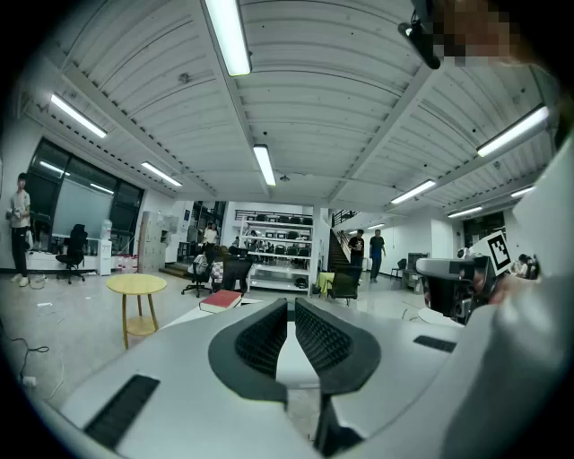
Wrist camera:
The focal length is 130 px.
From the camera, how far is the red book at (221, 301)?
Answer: approx. 0.73 m
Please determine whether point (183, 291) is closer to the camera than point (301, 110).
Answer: no
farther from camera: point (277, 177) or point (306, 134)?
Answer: point (277, 177)
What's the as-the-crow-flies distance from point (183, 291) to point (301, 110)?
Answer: approx. 3.83 m
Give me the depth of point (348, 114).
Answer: approx. 1.35 m
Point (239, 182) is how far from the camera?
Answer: approx. 3.62 m
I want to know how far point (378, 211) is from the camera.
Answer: approx. 4.14 m
